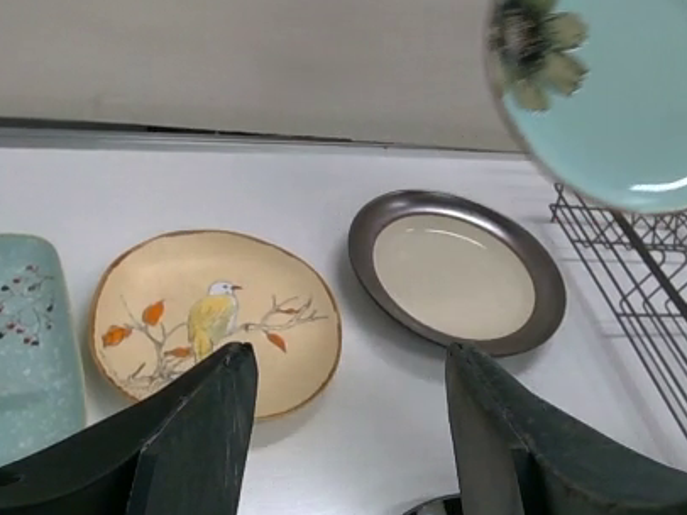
Q: The spot at (643, 224) or the spot at (679, 356): which one is nearer the camera?
A) the spot at (679, 356)
B) the spot at (643, 224)
A: A
Q: For this image, determine the depth of the spot at (567, 483).
A) 54.1 cm
B) 12.4 cm
C) 5.9 cm
D) 25.9 cm
A: C
Q: How far away from the viewer does the spot at (210, 258) sit?
A) 112.6 cm
B) 59.1 cm
C) 31.0 cm
A: B
Q: Can you tell if the spot at (180, 461) is closer to the camera than the spot at (273, 26)?
A) No
B) Yes
A: B
